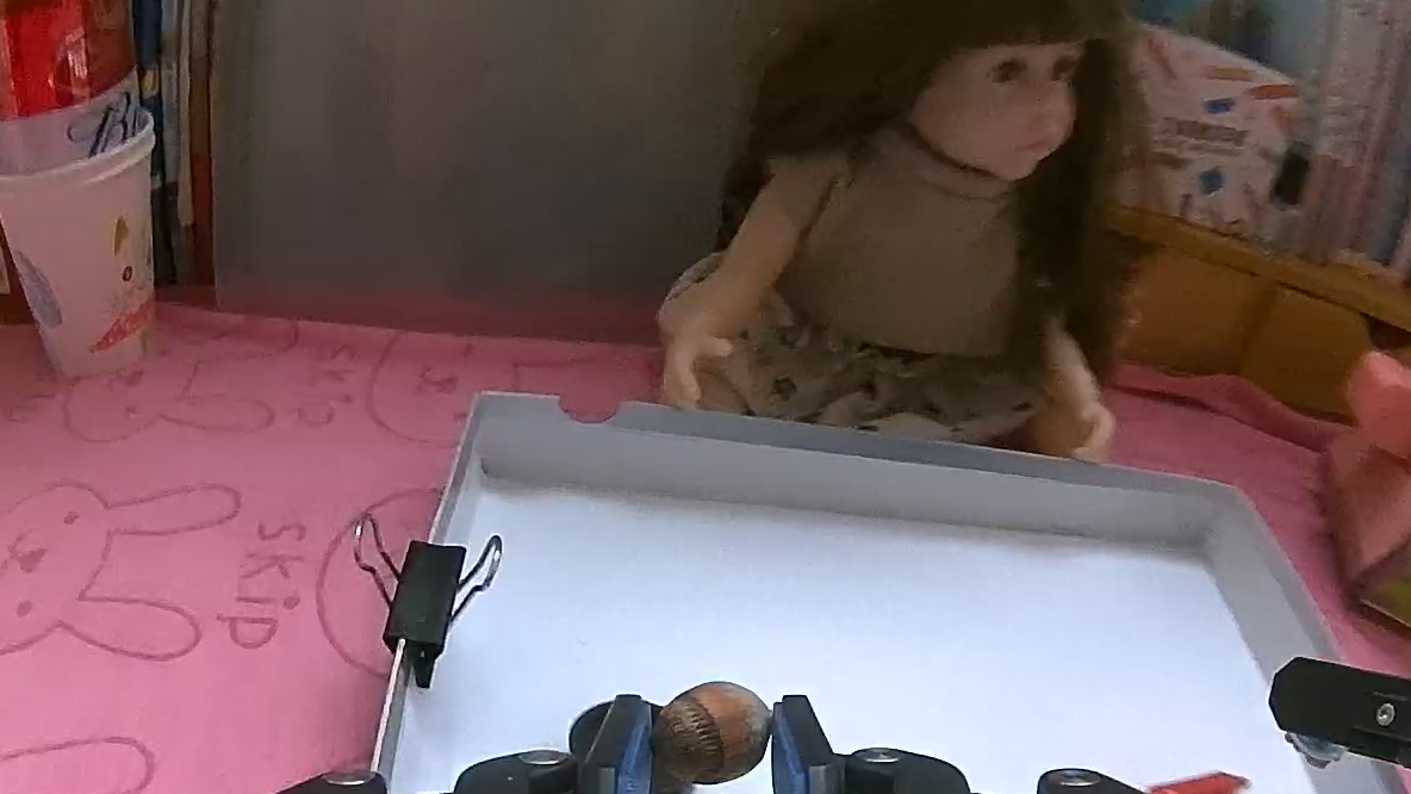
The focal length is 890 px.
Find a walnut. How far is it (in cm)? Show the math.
Pixel: (710, 732)
Edges: (712, 682), (712, 782)
Size in pixels = 782 − 682 = 100 px
True size ≈ 1.8 cm
Depth = focal length × true size ÷ size in pixels = 890 × 1.8 ÷ 100 = 16.0 cm
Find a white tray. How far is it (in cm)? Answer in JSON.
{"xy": [1259, 575], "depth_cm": 30.6}
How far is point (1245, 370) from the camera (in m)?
0.458
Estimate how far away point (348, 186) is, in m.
0.349
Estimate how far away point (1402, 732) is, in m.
0.137
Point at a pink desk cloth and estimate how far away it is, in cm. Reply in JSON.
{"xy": [67, 587], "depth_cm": 22.8}
